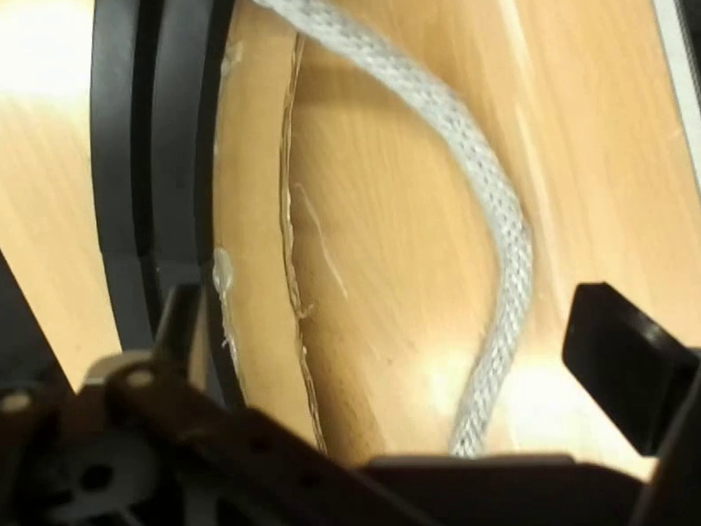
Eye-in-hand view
Estimate how far from the lens the point at (381, 387) is. No need to be exact. Say it as you would aloud. Forty-one centimetres
Estimate how far from the lens the point at (54, 295) is. No need to be exact. Say it as you would aloud. Forty-nine centimetres
Estimate how far from the lens the point at (534, 482) is. No need to be exact. Say it as you would aloud. Nine centimetres
Estimate how far from the lens the point at (676, 140) is. No need to be exact. Say it as you would aloud. Thirty-two centimetres
Estimate how far from the lens the point at (302, 105) is. No need to be exact. Say it as you would aloud. Thirty-seven centimetres
Estimate how far from the lens the point at (245, 472) is. No need to be exact. Say it as you would aloud. Eight centimetres
How much distance lies between the point at (54, 295) and the point at (676, 140), point to point? No need to be exact. Say it as you would aloud. Forty-two centimetres
Report the point-to-point distance between the point at (381, 387) and the point at (245, 472). No need to be exact. Say it as you would aloud. Thirty-four centimetres
